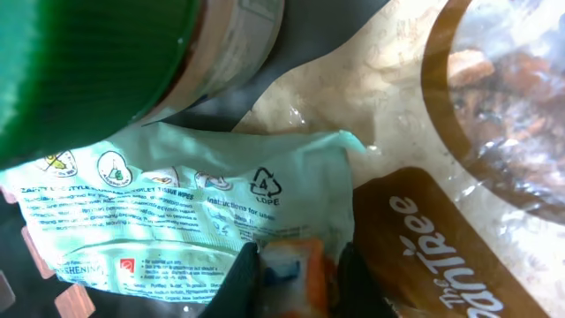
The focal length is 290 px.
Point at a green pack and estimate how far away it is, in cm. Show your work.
Position in the image: (177, 212)
Edge pixels: (20, 206), (352, 220)
Span in pixels = sqrt((352 - 20)**2 + (220 - 206)**2) = 332 px
Actual span ~ 11.1 cm
Distance from the camera = focal length * actual span / span in pixels = 290 * 11.1 / 332 = 9.7 cm
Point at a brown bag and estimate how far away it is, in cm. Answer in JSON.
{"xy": [424, 238], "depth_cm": 8.2}
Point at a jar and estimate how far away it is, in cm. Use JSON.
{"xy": [221, 44], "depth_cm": 5.8}
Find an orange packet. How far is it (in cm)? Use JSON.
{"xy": [296, 276], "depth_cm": 7.0}
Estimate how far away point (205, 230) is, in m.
0.096
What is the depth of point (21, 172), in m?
0.092
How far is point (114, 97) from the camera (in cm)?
3.8
